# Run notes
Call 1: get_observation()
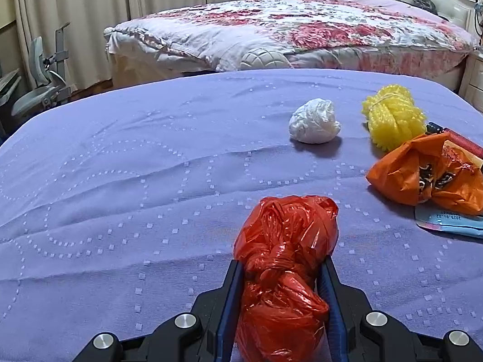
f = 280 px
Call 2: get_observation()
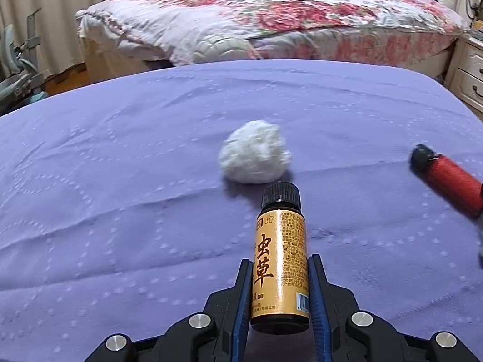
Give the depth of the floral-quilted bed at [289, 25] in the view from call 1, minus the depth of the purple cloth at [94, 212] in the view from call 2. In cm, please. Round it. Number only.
47
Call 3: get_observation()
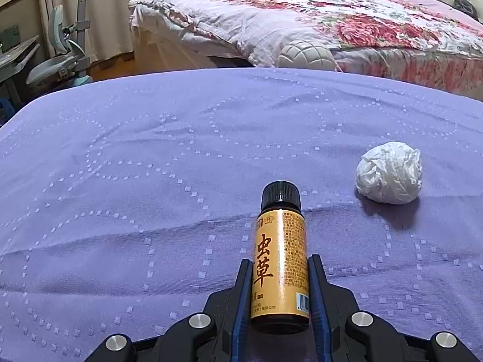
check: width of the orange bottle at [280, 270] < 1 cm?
no
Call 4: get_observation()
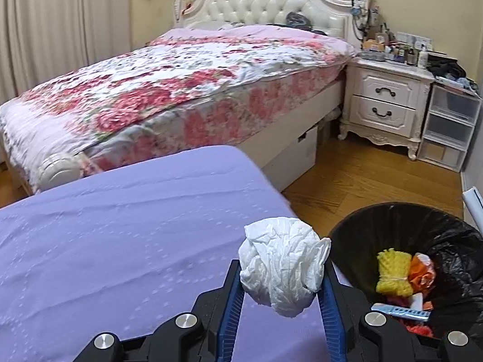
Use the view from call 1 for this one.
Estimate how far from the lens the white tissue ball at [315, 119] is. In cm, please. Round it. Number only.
22
